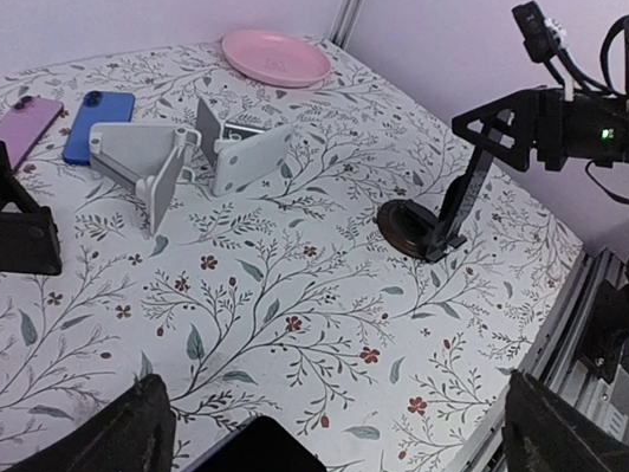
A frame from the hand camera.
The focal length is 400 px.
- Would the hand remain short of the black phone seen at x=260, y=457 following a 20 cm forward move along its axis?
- nope
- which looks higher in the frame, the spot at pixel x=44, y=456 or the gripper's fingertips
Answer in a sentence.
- The gripper's fingertips are higher in the frame.
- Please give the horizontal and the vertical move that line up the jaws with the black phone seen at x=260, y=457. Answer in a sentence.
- Shift 5.4 cm left and 18.1 cm down.
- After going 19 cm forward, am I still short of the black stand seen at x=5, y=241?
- nope
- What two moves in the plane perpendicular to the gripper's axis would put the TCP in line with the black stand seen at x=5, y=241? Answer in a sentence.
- It's 26.3 cm left and 4.9 cm down.
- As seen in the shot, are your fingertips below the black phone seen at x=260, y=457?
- Nope.
